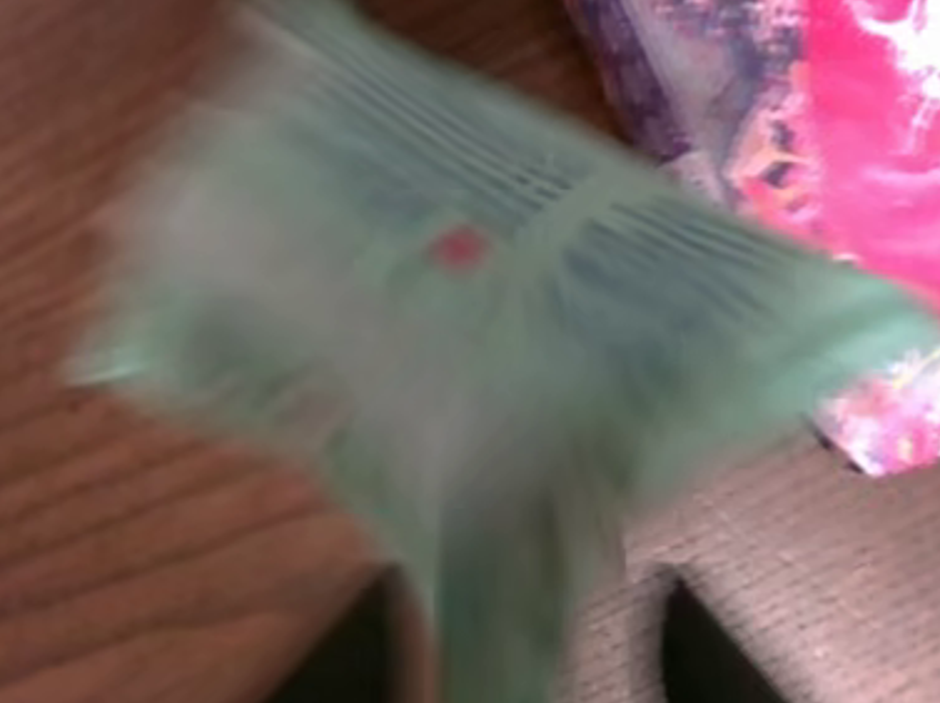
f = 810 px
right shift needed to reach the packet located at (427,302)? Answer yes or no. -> no
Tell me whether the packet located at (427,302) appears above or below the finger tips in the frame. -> above
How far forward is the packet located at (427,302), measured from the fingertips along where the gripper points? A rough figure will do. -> 8 centimeters
